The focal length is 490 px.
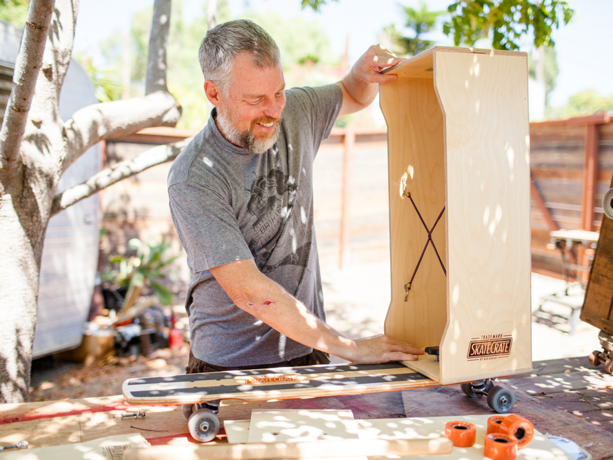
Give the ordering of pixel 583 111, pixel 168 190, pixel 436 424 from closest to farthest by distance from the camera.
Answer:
pixel 436 424 → pixel 168 190 → pixel 583 111

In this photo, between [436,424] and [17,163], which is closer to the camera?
[436,424]

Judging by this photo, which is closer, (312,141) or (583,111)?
(312,141)

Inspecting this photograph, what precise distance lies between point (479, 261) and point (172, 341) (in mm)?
4913

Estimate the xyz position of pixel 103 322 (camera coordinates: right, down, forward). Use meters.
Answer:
(-2.36, 1.08, 5.82)

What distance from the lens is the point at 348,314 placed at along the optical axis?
23.4 feet

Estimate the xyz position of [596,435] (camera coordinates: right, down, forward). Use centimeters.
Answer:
(102, 73, 171)

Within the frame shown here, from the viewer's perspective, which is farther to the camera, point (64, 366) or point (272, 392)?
point (64, 366)

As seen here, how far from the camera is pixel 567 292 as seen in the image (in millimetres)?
6184

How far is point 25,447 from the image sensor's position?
156 centimetres

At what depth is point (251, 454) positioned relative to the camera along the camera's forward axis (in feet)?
4.68

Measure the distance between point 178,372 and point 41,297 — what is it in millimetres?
1615

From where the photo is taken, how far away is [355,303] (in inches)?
300

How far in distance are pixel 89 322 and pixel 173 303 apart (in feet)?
3.15

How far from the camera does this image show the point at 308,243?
2223 mm

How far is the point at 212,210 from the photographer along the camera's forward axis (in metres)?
1.87

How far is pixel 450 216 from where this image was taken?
174 centimetres

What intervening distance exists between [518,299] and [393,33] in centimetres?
1249

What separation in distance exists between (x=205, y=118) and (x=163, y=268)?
10.1 meters

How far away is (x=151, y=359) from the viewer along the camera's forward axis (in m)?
5.73

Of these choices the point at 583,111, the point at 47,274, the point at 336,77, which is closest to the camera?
the point at 47,274

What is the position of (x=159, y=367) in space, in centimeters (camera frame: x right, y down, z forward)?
(-162, 153, 551)

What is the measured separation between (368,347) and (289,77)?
25364mm
